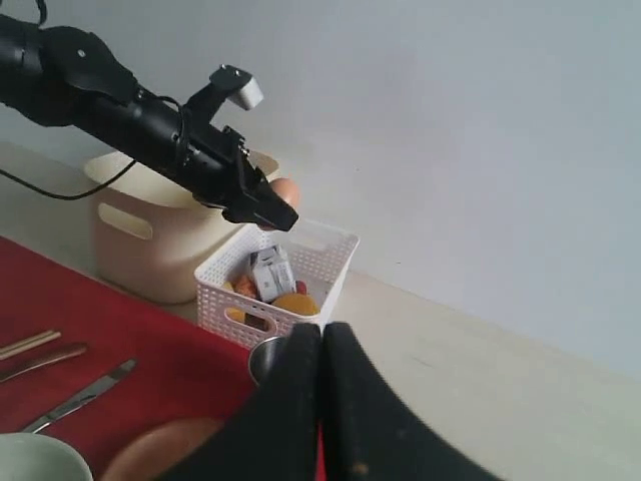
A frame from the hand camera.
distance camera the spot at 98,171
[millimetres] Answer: 619 mm
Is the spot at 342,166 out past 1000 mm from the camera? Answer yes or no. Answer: No
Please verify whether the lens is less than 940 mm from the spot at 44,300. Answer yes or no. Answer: Yes
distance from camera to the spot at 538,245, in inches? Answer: 25 in
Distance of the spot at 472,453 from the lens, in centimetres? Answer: 50 cm
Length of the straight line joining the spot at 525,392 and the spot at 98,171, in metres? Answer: 0.59 m
